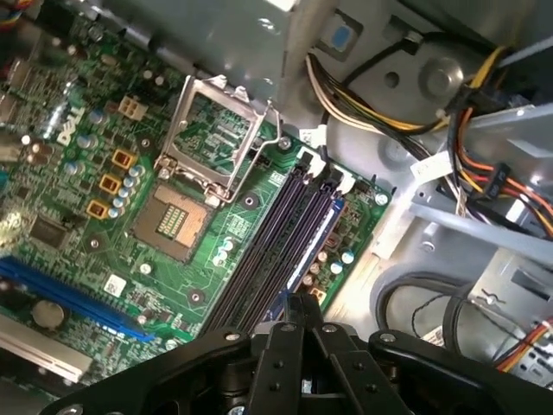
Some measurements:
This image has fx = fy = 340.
Give the depth of the point at (384, 152) relative to the camera. Give it in cm. Round it. about 23 centimeters
Give the depth of the point at (197, 330) relative to the camera. Give it in cm. Round it. about 23 centimeters
Give the depth of the point at (205, 226) relative to the camera. Give it in cm. Round it. about 22 centimeters
Give the depth of the point at (257, 277) relative to the camera. Give it in cm. Round it. about 22 centimeters
Give the depth of the point at (211, 106) relative to the camera. Give it in cm. Round it. about 21 centimeters
Give the depth of the point at (364, 297) relative to the camera. Give it in cm. Round it. about 25 centimeters
